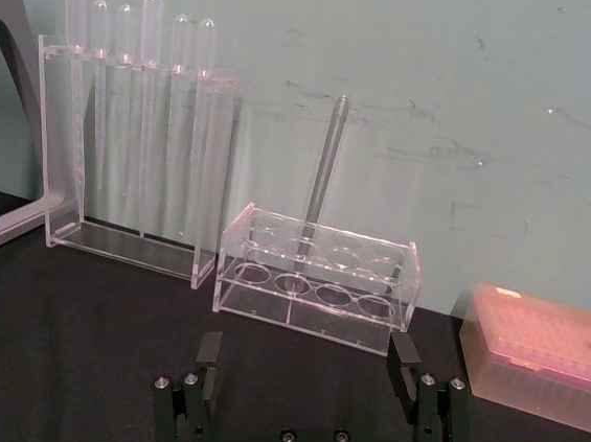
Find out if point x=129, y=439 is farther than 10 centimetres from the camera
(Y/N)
Y
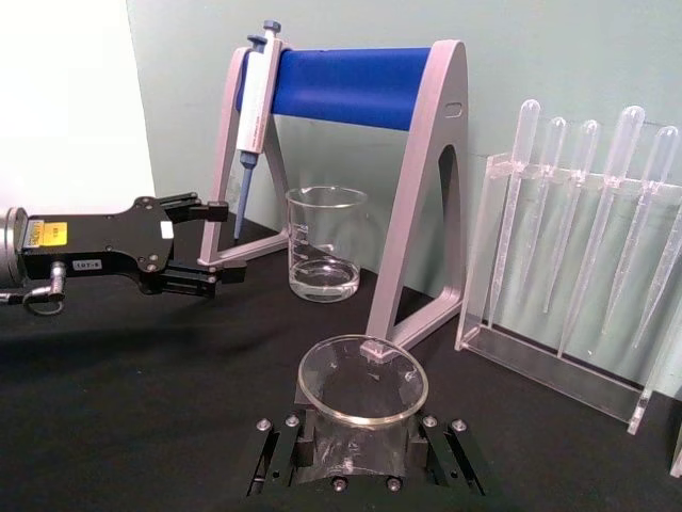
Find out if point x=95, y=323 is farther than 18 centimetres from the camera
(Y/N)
Y
